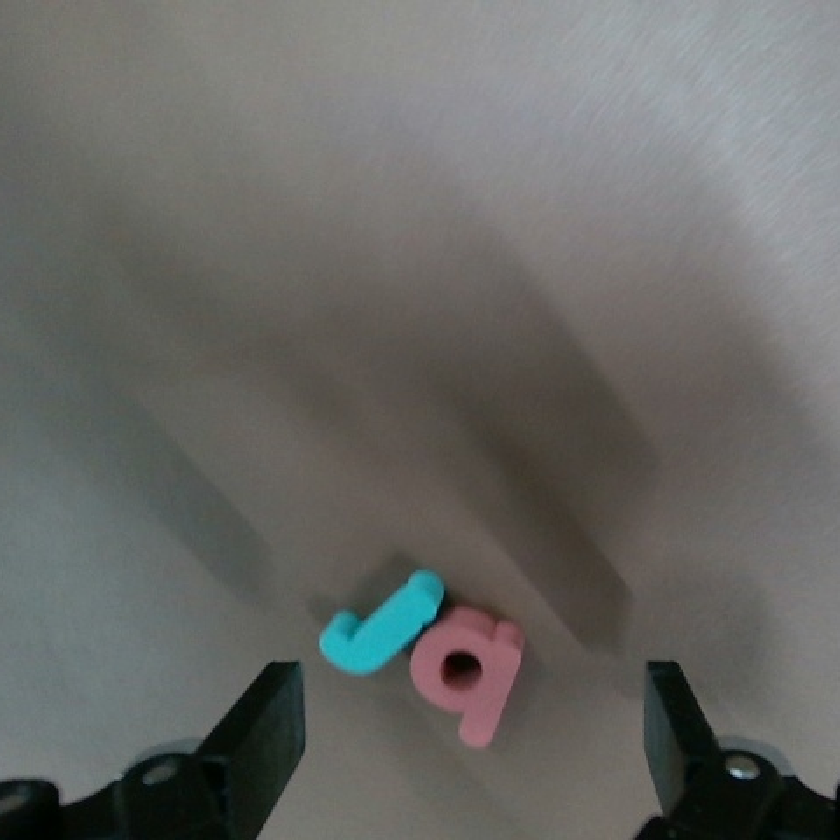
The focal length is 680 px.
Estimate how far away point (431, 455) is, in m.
0.154
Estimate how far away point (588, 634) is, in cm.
16.3
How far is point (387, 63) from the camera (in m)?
0.131
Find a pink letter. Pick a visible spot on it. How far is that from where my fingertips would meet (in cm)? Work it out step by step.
Where the fingertips would meet: at (473, 684), depth ≈ 16.4 cm
Pink letter: at (466, 660), depth ≈ 16.6 cm
Ahead = object depth − fingertip depth = 16.6 − 16.4 = 0.2 cm
Right of the fingertips ≈ -0.2 cm
Down from the fingertips ≈ -0.5 cm
Distance = √(ahead² + right² + down²) = √(0.2² + (-0.2)² + (-0.5)²) = 0.6 cm
